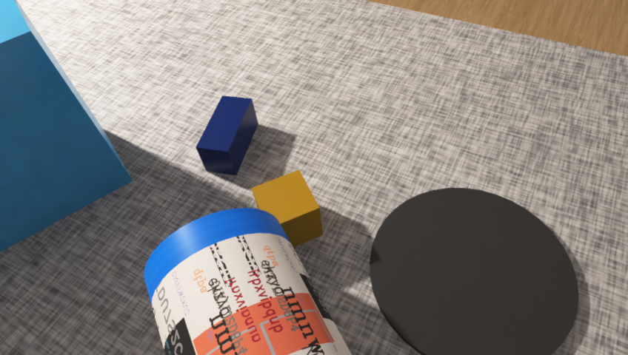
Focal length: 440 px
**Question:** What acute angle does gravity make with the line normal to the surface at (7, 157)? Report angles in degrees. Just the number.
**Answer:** 90

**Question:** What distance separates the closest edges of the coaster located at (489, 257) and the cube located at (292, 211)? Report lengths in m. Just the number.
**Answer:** 0.029

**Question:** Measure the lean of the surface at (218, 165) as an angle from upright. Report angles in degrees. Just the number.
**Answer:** 0

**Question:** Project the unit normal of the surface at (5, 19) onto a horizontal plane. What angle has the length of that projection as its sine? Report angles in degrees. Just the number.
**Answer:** 0

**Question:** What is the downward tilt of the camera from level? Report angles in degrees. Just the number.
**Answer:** 52

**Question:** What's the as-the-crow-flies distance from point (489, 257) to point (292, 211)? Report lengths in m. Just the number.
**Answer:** 0.108

